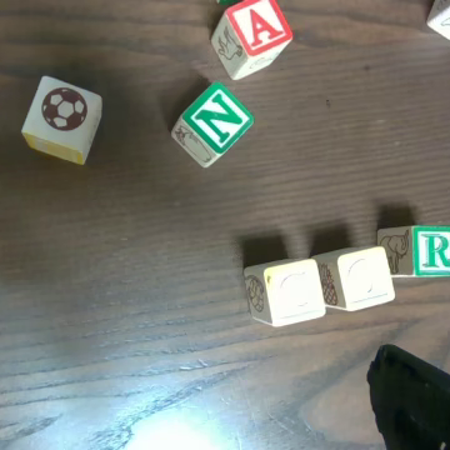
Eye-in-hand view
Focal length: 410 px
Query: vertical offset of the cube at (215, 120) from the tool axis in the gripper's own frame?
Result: Up: 2.9 centimeters.
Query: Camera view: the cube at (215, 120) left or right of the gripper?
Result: Right.
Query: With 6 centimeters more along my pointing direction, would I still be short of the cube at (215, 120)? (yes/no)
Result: Yes.
